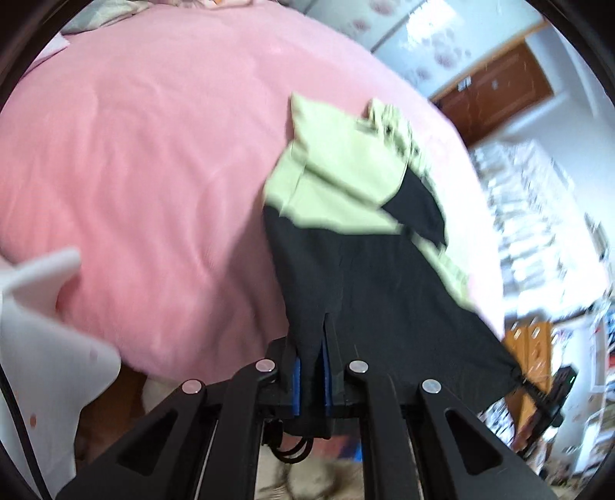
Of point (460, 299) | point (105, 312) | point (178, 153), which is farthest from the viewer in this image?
point (460, 299)

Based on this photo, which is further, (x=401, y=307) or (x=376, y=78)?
(x=376, y=78)

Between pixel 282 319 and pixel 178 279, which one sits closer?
pixel 178 279

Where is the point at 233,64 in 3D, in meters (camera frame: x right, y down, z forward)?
(-0.157, -0.428, 0.367)

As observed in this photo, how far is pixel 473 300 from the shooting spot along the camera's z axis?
56.1 cm

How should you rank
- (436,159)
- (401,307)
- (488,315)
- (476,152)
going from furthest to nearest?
1. (476,152)
2. (436,159)
3. (488,315)
4. (401,307)

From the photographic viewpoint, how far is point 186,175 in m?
0.253

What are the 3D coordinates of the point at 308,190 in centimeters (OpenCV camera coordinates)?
(0.4, -10.3, 34.1)

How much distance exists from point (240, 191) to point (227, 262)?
97 mm

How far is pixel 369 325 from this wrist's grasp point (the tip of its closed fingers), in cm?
20.3

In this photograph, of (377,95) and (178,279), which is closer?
(178,279)

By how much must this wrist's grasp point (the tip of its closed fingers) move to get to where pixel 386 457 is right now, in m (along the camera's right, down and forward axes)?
(0.019, 0.010, -0.093)

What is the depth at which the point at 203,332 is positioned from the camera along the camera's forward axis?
217 mm

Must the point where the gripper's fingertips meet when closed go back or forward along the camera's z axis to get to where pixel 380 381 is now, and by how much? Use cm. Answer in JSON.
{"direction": "back", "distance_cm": 6.6}

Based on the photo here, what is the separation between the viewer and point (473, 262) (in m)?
0.629

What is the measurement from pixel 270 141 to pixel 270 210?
14.2cm

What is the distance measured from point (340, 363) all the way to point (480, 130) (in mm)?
3552

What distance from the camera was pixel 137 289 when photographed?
19.3 centimetres

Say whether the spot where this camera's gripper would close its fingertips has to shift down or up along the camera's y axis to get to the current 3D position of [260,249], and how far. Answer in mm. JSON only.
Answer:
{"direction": "up", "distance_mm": 47}

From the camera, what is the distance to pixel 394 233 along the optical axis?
413mm

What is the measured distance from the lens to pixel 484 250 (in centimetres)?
72.8

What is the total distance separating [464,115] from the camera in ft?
6.810

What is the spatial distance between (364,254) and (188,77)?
448 millimetres

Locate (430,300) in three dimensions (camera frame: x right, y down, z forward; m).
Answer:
(0.229, 0.074, 0.389)

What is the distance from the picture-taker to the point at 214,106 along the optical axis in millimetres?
306

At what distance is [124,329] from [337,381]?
0.216 m

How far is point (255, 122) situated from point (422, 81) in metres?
2.188
